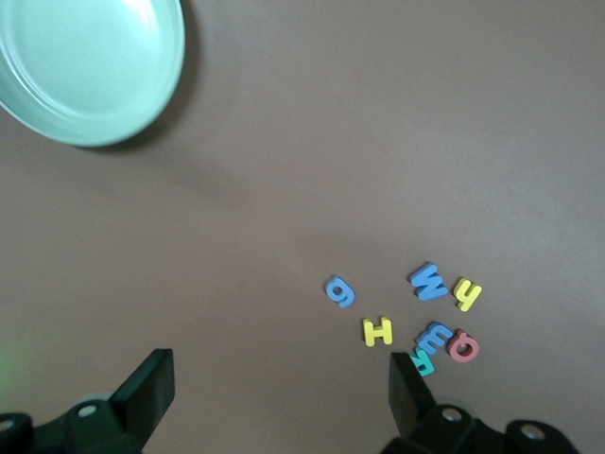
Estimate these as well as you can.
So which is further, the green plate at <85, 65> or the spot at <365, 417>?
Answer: spot at <365, 417>
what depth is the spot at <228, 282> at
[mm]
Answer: 406
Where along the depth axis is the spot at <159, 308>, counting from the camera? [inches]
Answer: 16.4
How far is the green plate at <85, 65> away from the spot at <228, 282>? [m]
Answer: 0.253
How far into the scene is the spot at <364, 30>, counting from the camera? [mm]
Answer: 338
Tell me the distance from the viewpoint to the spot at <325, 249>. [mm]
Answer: 395
